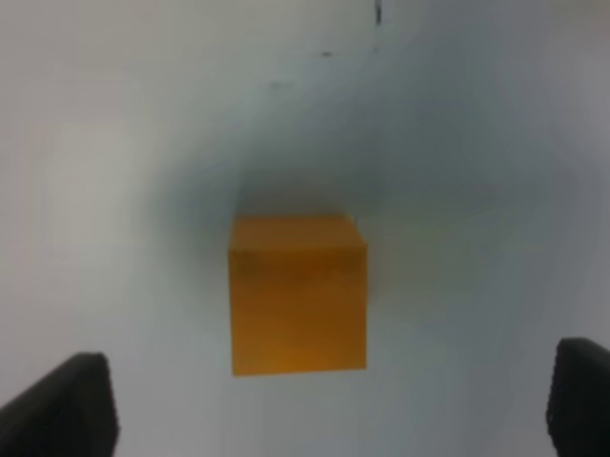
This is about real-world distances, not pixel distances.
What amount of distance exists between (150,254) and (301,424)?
8.3 cm

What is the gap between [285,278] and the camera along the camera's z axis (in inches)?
6.42

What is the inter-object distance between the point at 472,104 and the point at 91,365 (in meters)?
0.148

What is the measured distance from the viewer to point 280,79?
0.191 meters

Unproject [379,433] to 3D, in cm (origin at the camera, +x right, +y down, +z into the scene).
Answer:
(2.7, 7.7, 21.9)

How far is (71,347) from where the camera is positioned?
0.661ft

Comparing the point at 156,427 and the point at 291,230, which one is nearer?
the point at 291,230

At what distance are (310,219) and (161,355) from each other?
7.1cm

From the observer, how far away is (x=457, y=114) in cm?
19.9

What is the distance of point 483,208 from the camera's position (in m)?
0.206

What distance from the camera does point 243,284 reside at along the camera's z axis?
0.532 feet

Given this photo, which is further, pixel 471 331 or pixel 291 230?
pixel 471 331

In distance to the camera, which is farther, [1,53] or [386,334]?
[386,334]

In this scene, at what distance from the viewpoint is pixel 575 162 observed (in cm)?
20.5

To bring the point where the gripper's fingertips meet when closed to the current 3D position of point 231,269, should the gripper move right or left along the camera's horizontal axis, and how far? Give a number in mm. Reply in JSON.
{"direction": "left", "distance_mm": 24}

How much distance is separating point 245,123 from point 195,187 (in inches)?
1.06

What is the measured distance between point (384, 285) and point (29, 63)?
13.8 cm

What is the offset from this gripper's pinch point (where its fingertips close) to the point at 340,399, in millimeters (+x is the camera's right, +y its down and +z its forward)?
(10, 33, 95)

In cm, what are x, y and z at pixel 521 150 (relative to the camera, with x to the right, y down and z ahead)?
(7.4, -2.7, 20.3)

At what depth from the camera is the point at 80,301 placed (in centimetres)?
19.9

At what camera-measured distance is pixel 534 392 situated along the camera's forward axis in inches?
8.74

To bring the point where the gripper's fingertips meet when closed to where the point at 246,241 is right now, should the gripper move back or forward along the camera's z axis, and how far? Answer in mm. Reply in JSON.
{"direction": "forward", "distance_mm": 51}

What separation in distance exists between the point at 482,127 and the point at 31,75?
0.148 meters

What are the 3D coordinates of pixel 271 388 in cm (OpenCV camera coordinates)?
(-1.3, 5.8, 21.1)

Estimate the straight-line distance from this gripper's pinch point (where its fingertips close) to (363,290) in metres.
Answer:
0.048
